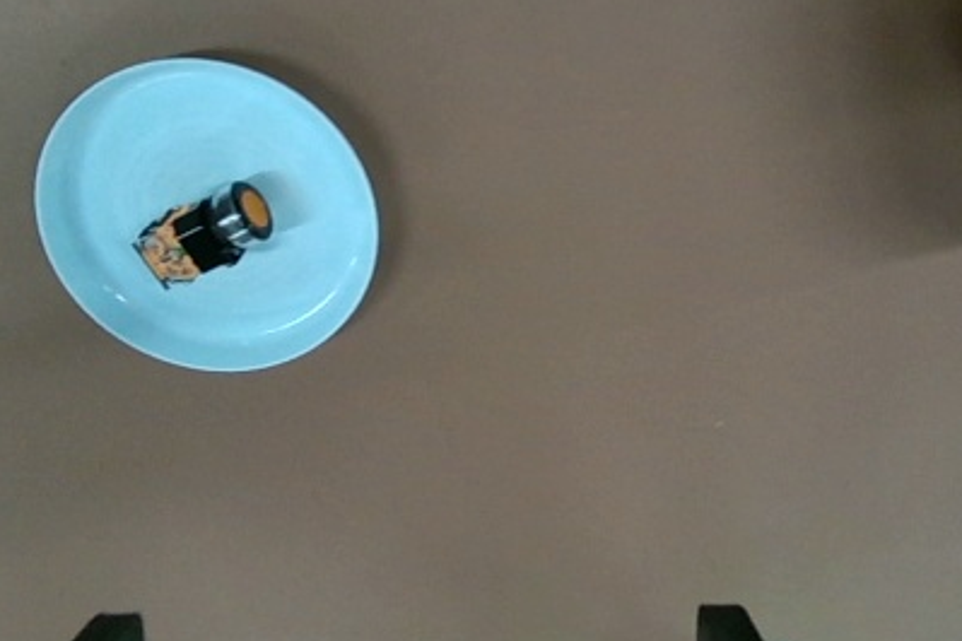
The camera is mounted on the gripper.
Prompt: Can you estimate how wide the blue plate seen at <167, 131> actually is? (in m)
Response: 0.186

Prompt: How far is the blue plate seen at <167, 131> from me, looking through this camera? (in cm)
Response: 50.2

